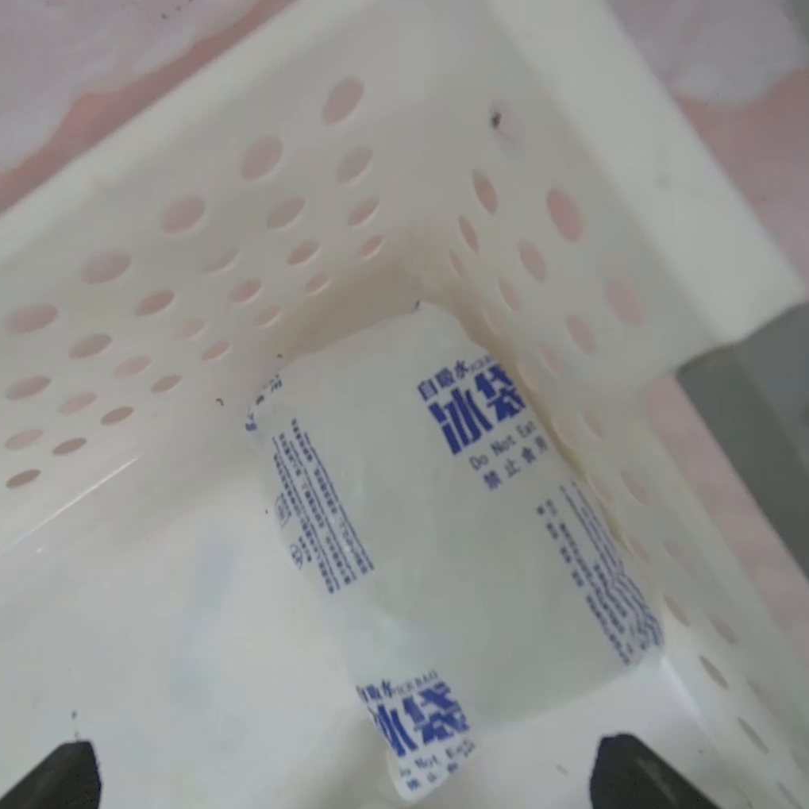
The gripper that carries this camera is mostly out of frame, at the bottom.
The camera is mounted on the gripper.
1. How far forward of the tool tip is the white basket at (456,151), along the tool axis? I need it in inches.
1.8
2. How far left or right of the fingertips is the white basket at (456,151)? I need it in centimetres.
right 2.0
